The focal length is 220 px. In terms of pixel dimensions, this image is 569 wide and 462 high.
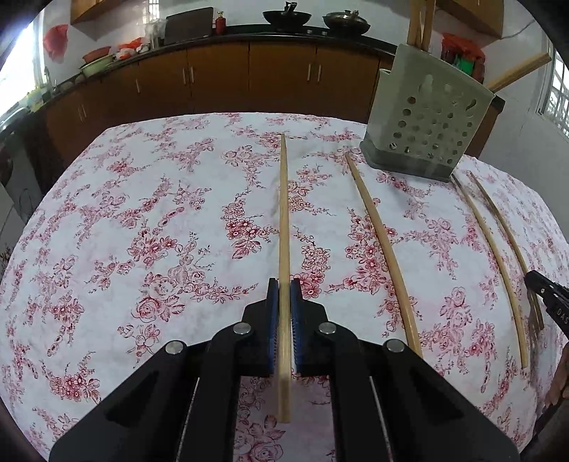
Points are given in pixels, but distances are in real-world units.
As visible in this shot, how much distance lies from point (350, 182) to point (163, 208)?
170 millimetres

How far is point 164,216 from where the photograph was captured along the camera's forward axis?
159mm

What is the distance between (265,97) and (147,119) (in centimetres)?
85.4

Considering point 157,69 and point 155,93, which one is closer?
point 157,69

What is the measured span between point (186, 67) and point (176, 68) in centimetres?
6.9

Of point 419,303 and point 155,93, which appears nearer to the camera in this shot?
point 419,303

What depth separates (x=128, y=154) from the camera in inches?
8.69

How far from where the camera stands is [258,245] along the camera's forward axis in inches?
5.82

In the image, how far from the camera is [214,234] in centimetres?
15.1

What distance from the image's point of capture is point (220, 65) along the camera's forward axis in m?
0.957

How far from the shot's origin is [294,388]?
92 mm

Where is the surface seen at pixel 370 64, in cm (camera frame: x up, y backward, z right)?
(95.7, -92.2, 49.9)

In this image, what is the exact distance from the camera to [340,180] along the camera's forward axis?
20.0 centimetres

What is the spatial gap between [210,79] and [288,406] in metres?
1.429

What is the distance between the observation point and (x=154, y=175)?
192 mm

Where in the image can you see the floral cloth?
[142,231]

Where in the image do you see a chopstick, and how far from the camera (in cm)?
(283, 220), 15.7 cm

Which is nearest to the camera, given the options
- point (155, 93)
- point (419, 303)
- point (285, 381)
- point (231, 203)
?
point (285, 381)

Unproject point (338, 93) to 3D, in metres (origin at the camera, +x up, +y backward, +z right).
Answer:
(0.818, -1.092, 0.323)

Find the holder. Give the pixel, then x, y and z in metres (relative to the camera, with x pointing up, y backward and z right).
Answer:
(426, 124), at (0.109, -0.171, 0.147)
